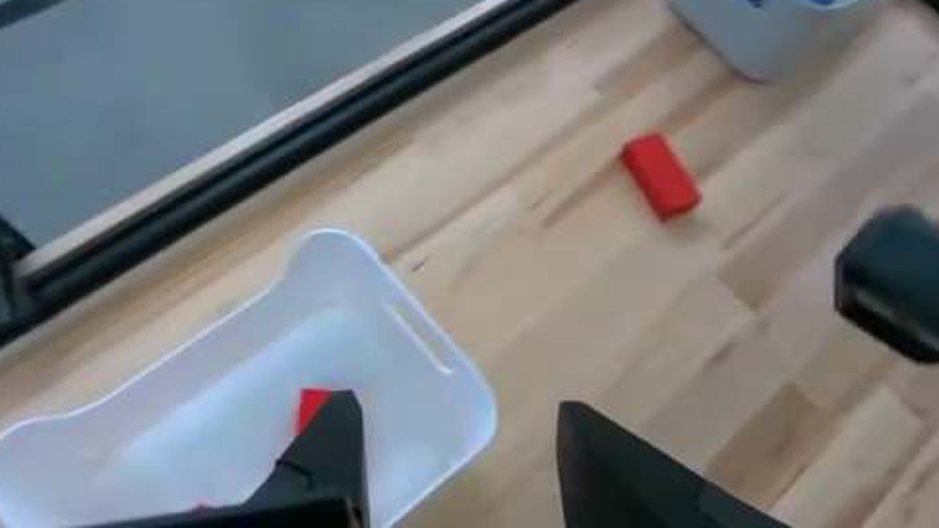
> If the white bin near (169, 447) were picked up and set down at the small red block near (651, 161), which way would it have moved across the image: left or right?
right
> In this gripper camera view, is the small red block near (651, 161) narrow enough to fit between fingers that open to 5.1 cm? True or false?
true
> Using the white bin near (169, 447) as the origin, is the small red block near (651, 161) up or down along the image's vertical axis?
up
